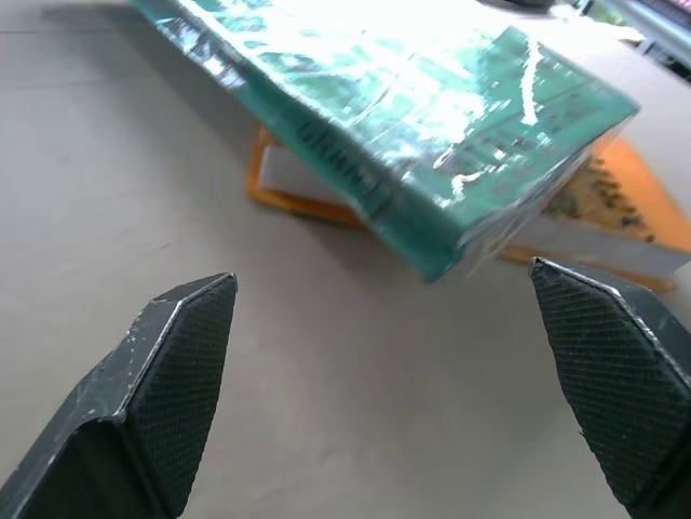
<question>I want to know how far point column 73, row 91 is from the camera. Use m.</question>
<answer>The depth is 0.175 meters.</answer>
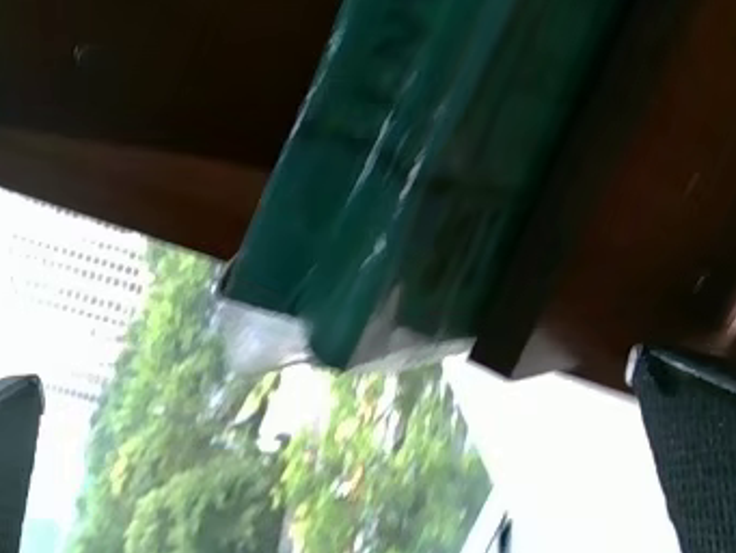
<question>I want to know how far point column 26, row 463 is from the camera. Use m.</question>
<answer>The depth is 0.091 meters.</answer>
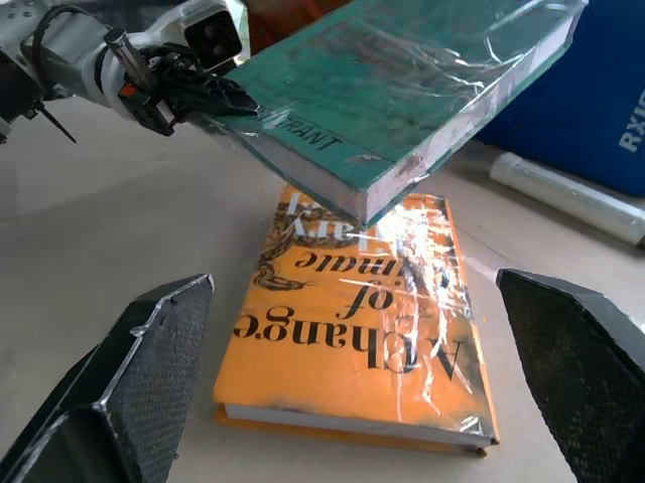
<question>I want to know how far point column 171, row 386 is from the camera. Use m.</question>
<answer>The depth is 0.076 meters.</answer>
